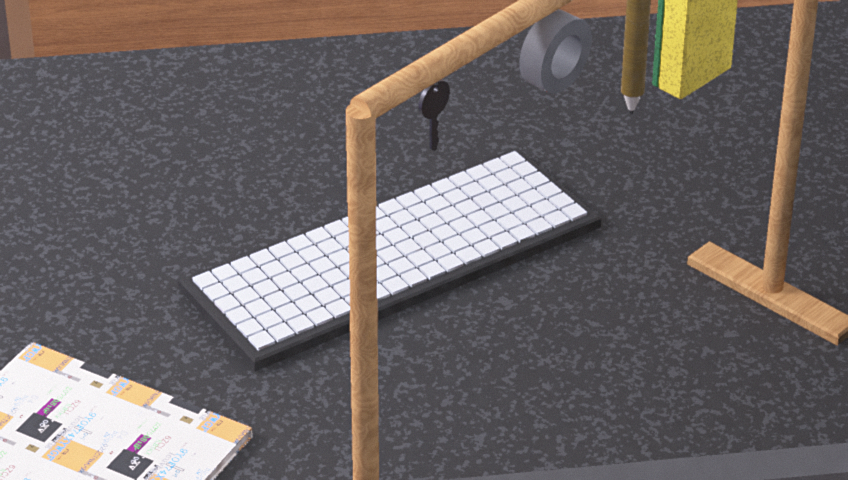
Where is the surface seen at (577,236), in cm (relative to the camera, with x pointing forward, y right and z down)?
(215.5, 13.6, -0.3)

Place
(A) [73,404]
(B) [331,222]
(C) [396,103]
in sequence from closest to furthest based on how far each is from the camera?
(C) [396,103]
(A) [73,404]
(B) [331,222]

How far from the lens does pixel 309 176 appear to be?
2.23m

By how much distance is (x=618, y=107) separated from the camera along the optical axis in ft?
7.61

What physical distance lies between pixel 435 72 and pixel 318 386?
50.6cm

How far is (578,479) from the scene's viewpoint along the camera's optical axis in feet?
3.79

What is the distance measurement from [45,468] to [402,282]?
359 millimetres

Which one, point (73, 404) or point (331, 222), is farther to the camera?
point (331, 222)

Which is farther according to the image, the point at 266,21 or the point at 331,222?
the point at 266,21

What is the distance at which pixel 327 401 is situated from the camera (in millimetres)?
1984

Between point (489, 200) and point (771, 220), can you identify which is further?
point (489, 200)

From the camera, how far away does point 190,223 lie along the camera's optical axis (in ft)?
7.13

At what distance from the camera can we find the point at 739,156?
88.83 inches

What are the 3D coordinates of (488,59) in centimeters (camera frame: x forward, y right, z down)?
(238.3, 6.3, -17.7)

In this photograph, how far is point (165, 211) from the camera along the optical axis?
2186mm

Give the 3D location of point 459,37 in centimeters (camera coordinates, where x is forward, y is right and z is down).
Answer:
(158.0, 2.3, -13.2)

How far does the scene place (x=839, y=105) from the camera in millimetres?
2323

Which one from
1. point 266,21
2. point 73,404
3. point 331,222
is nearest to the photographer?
point 73,404

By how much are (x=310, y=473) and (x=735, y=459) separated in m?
0.79

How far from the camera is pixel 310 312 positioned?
2048mm

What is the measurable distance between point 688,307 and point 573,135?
269 mm

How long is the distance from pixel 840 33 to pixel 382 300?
631 millimetres

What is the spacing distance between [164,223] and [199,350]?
180 mm
